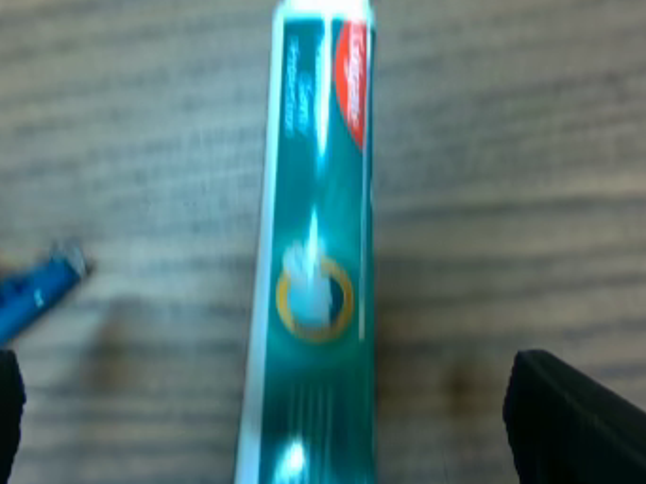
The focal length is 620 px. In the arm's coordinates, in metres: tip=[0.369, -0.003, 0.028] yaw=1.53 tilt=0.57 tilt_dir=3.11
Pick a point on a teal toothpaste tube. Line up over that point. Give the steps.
Teal toothpaste tube: pixel (305, 456)
Spot straight below the gripper: (254, 375)
Error right in the image ~ 0.008 m
Error up in the image ~ -0.012 m
Image right, in the arm's axes = (cos(yaw), sin(yaw)) = (cos(1.53), sin(1.53)) = (0.041, 0.999)
Image up, in the arm's axes = (-sin(yaw), cos(yaw)) = (-0.999, 0.041)
Move = error right * image right + error up * image up = 0.008 * (0.041, 0.999) + (-0.012) * (-0.999, 0.041) = (0.012, 0.008) m
Target = tip + move = (0.369, -0.003) + (0.012, 0.008) = (0.381, 0.005) m
Length of the move = sqrt(0.012**2 + 0.008**2) = 0.014 m
Lined up to begin with (within 0.02 m)? 0.014 < 0.02, so yes
